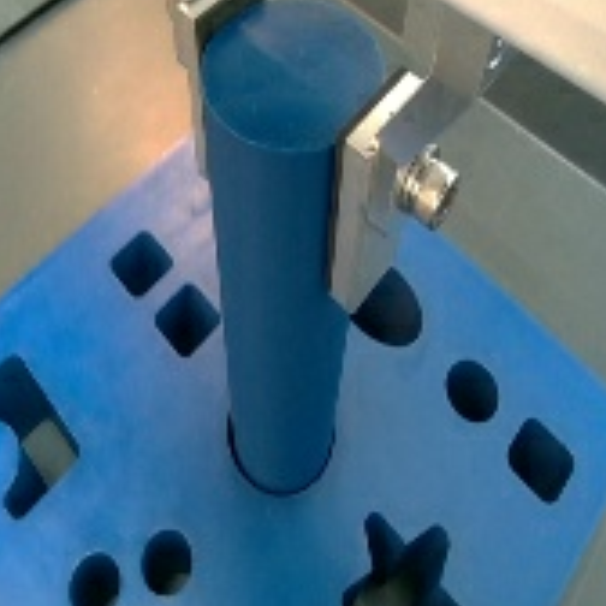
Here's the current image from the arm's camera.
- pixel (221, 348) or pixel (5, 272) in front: pixel (221, 348)
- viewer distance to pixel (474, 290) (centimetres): 25.8
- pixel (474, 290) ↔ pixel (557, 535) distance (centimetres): 8.4
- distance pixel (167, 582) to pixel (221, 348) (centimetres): 7.6
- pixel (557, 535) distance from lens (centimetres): 21.3
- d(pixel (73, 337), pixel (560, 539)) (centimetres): 20.0
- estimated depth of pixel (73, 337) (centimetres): 23.1
